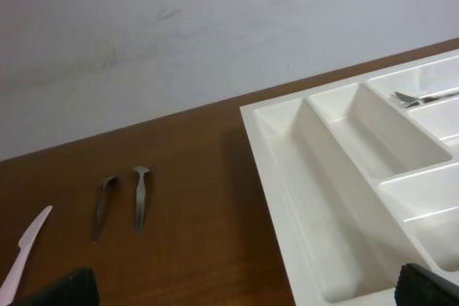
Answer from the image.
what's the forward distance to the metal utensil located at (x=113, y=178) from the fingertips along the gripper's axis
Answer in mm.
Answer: 347 mm or so.
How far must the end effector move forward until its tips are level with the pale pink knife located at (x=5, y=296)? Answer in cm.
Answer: 16.6 cm along the approach axis.
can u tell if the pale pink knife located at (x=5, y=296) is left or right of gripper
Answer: I'd say left.
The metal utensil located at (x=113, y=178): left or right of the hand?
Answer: That's left.
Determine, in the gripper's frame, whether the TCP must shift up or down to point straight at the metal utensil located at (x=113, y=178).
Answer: To aim directly at the metal utensil located at (x=113, y=178), the end effector must shift, in its own frame, down.
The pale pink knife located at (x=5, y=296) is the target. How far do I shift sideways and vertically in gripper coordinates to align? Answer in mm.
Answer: Move 258 mm to the left and 193 mm down.
